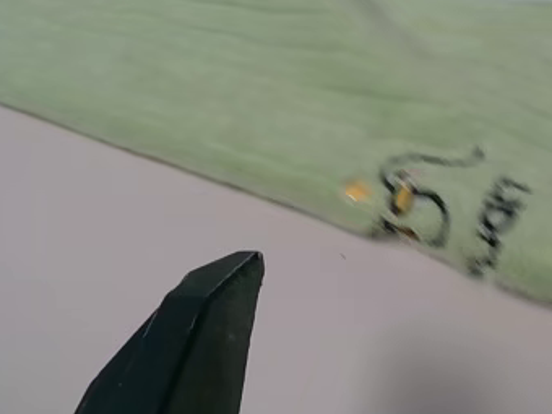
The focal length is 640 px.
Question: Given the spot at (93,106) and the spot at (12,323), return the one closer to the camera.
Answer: spot at (12,323)

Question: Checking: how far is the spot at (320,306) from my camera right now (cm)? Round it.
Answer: 21

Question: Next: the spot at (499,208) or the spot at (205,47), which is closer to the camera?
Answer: spot at (499,208)

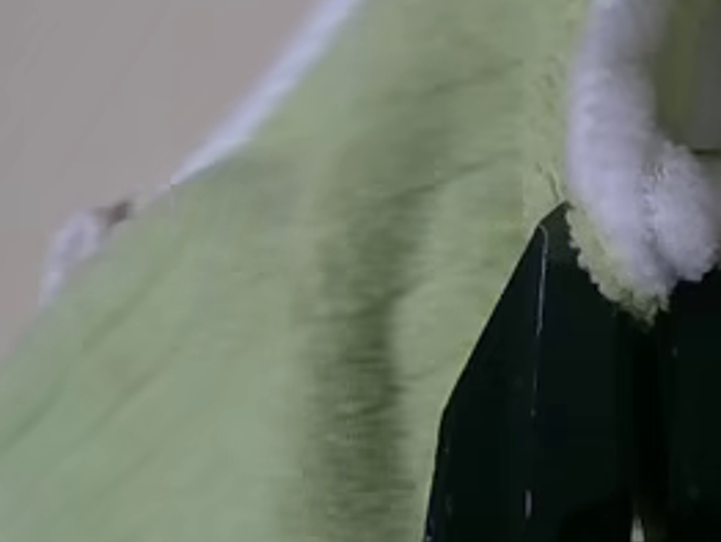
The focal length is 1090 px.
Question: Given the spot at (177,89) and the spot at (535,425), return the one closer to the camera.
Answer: spot at (535,425)

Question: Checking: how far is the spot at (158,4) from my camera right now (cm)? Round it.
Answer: 34

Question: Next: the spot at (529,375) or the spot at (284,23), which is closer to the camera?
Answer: spot at (529,375)

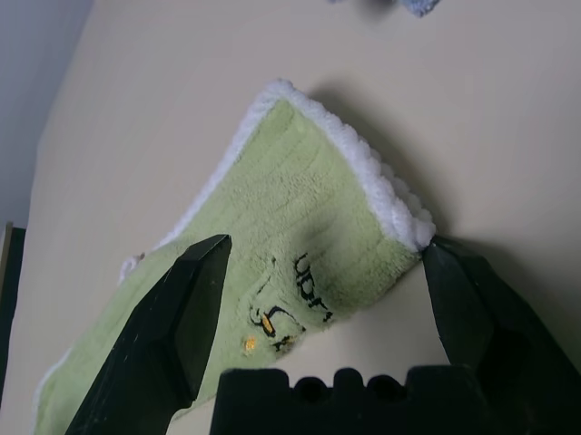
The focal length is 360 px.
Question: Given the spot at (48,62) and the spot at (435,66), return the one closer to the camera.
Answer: spot at (435,66)

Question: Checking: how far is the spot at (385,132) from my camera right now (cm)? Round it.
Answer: 16

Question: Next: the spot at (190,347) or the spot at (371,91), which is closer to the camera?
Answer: spot at (190,347)

